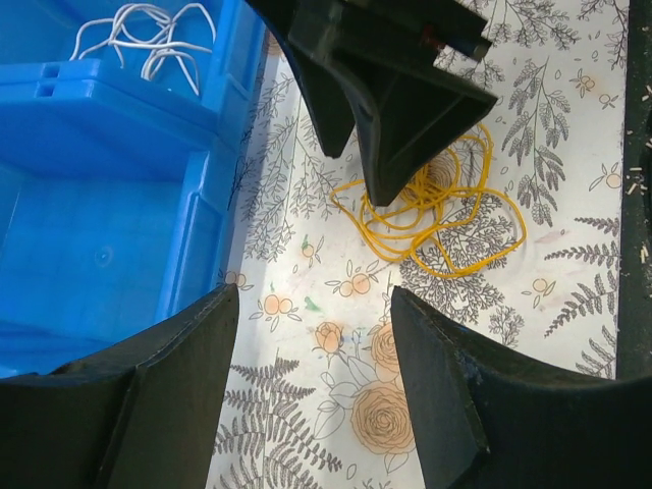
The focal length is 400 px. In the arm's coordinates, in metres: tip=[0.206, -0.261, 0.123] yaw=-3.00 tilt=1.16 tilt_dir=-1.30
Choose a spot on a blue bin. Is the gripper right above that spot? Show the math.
Blue bin: pixel (118, 160)
Going straight down, the gripper lands at: (362, 320)
Error right in the picture ≈ -0.158 m
Error up in the picture ≈ 0.106 m
Picture right, in the arm's axes = (cos(yaw), sin(yaw)) = (cos(-3.00), sin(-3.00)) = (-0.990, -0.141)
Picture up, in the arm's axes = (-sin(yaw), cos(yaw)) = (0.141, -0.990)
Move = error right × picture right + error up × picture up = -0.158 × (-0.990, -0.141) + 0.106 × (0.141, -0.990) = (0.171, -0.083) m
Target = tip + move = (0.206, -0.261) + (0.171, -0.083) = (0.377, -0.344) m
Length of the move = √(0.171² + (-0.083)²) = 0.190 m
Lined up (within 0.02 m)? 0.190 ≥ 0.02, so no
